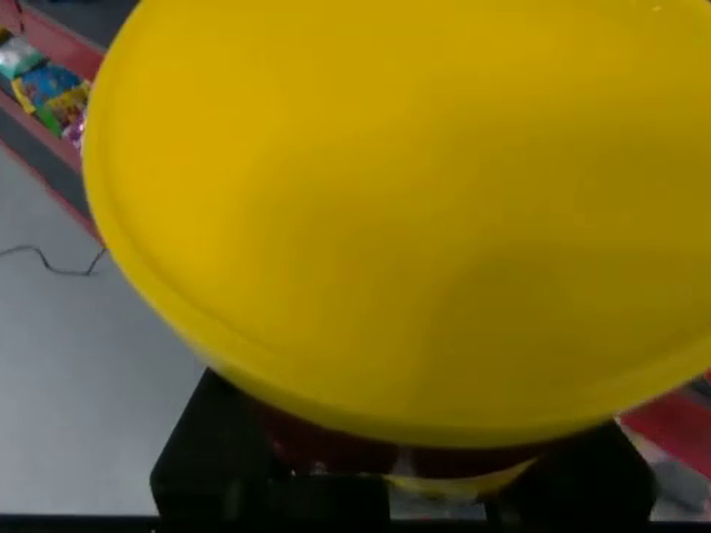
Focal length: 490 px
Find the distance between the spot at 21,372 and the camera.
130.4 centimetres
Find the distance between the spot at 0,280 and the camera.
145.8 centimetres
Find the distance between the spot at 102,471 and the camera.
116.4 centimetres
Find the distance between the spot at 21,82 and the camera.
111.5 centimetres
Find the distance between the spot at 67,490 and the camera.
114.4 centimetres
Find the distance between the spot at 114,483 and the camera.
114.8 centimetres
